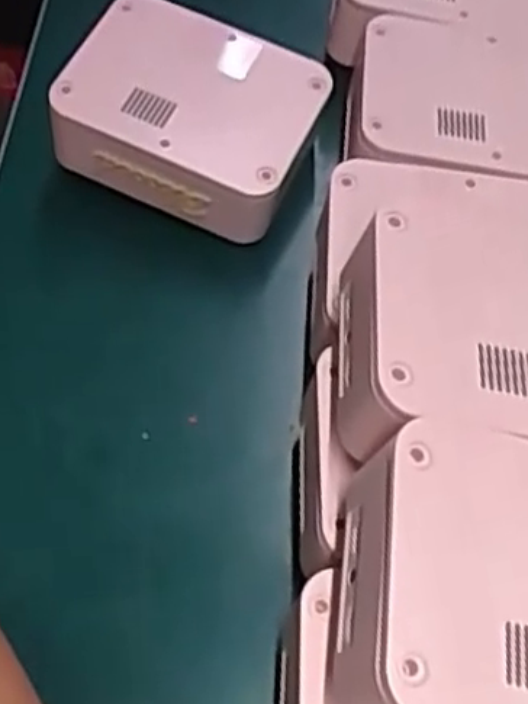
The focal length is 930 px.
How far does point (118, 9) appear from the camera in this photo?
50.6cm

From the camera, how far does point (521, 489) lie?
12.13 inches

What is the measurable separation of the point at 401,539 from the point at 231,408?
17.5 centimetres

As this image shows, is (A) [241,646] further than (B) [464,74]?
No

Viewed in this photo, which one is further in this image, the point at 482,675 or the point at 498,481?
the point at 498,481

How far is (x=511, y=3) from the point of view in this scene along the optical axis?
524mm

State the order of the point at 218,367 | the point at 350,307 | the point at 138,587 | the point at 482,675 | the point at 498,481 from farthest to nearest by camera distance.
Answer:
the point at 218,367, the point at 138,587, the point at 350,307, the point at 498,481, the point at 482,675

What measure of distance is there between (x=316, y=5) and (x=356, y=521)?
722 mm

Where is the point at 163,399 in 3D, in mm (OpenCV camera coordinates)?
(-50, 24, 459)

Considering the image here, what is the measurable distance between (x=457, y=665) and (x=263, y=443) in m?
0.18

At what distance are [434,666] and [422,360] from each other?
0.11m

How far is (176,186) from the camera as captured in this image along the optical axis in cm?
47.3

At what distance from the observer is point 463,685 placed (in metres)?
0.27

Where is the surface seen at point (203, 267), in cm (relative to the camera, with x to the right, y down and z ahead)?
(-3.2, -4.5, 50.1)

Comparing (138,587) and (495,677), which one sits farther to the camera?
(138,587)

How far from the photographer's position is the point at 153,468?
441 millimetres

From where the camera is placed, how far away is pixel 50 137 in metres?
0.49

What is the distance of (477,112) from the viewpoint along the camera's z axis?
0.48 meters

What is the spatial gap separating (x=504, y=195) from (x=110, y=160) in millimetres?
194

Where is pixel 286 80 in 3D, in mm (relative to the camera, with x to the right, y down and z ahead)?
(11, -141, 496)

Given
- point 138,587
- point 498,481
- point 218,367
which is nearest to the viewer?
point 498,481

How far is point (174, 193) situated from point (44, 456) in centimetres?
14.9

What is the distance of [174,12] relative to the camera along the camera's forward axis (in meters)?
0.51
